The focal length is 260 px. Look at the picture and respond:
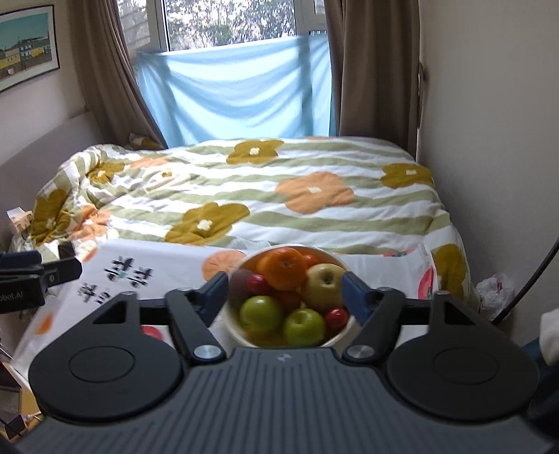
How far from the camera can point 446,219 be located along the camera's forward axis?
0.709 metres

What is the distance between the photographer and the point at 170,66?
4.639ft

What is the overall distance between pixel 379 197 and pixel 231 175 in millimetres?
634

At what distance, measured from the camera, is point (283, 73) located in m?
1.432

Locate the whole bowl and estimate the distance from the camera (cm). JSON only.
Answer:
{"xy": [232, 322], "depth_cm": 32.9}

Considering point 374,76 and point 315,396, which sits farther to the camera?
point 374,76

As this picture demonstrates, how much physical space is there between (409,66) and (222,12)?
1156 millimetres

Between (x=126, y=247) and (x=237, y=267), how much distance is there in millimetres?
304

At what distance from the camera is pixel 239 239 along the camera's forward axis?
64.2 cm

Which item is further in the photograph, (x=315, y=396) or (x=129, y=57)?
(x=129, y=57)

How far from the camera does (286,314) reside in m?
0.330

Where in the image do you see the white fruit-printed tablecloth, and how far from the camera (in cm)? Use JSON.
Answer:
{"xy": [157, 265], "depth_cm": 46.7}

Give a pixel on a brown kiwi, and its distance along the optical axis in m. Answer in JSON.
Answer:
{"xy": [237, 285], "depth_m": 0.364}

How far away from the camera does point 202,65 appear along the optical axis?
4.653 ft

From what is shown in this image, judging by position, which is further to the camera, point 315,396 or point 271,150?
point 271,150

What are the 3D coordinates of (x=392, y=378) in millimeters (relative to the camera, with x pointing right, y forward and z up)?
(24, 46, -36)

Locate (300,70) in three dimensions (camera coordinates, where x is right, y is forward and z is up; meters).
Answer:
(0.111, 1.412, 0.889)

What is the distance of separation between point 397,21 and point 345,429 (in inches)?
60.89

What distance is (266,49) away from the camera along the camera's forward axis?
134.6 cm

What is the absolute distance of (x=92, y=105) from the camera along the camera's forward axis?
1.394 meters
